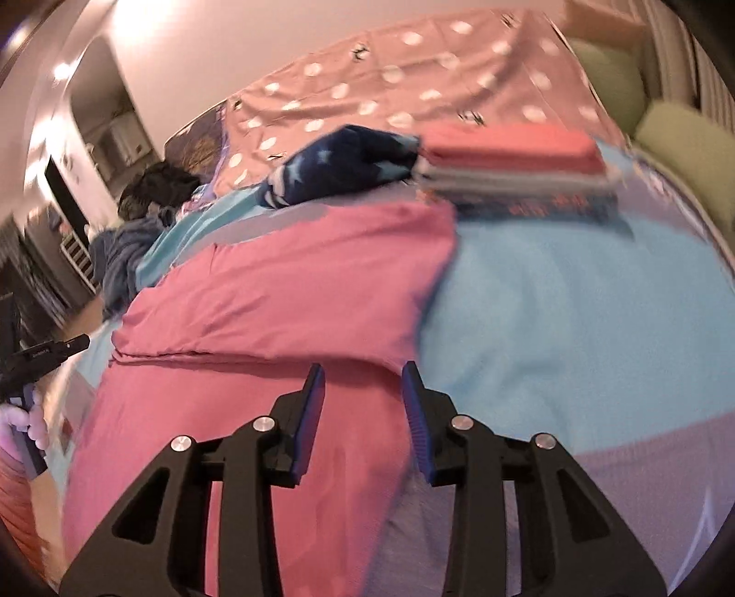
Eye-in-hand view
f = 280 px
Taking point (301,382) as the reference, point (373,124) is farther away by 527 millimetres.
The distance from the camera to point (201,268) comes out to 340 millimetres.
Of point (155,431) and point (321,447), the one nearer the lens is point (321,447).
Measured in 3D, the distance from point (373,124) to point (201,268) is 626 millimetres.
Between point (372,414) and point (534,229), the one more in the foreground is point (372,414).
